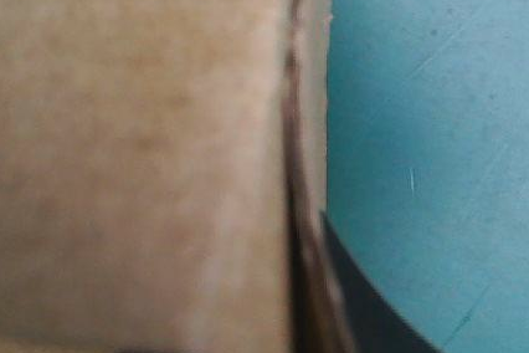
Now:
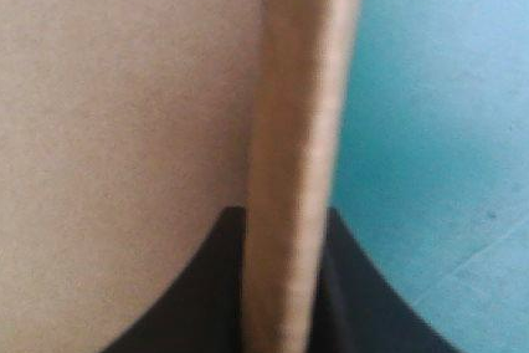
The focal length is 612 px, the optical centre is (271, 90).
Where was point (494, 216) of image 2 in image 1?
[435, 33]
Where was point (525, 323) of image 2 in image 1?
[463, 110]
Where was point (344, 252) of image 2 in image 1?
on the gripper
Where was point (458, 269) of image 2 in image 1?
[413, 74]
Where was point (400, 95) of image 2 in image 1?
out of view
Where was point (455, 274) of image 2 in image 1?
[410, 78]
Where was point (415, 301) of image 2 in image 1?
[384, 101]
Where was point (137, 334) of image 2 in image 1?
on the gripper
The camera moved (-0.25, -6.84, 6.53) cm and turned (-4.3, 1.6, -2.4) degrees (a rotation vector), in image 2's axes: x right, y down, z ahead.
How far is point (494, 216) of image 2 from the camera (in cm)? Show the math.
Match in image 1: (435, 33)
Lens distortion: small
Without the rotation = (435, 33) rotated by (4.3, -1.6, 2.4) degrees = (421, -7)
Disparity in y = -7 - 216 = -223 px
Pixels from centre = -7 - 90 = -97 px
Depth = (focal length × move down - pixels from centre × move ahead) / disparity = (612 × (-6.84) - (-97) × 6.53) / (-223) = (-4186.08 - (-633.41)) / (-223) = -3552.67 / (-223) = 15.9 cm
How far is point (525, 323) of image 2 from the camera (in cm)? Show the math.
Match in image 1: (463, 110)
Lens distortion: small
Without the rotation = (463, 110) rotated by (4.3, -1.6, 2.4) degrees = (444, 72)
Disparity in y = 72 - 323 = -251 px
Pixels from centre = 72 - 90 = -18 px
Depth = (focal length × move down - pixels from centre × move ahead) / disparity = (612 × (-6.84) - (-18) × 6.53) / (-251) = (-4186.08 - (-117.54)) / (-251) = -4068.54 / (-251) = 16.2 cm
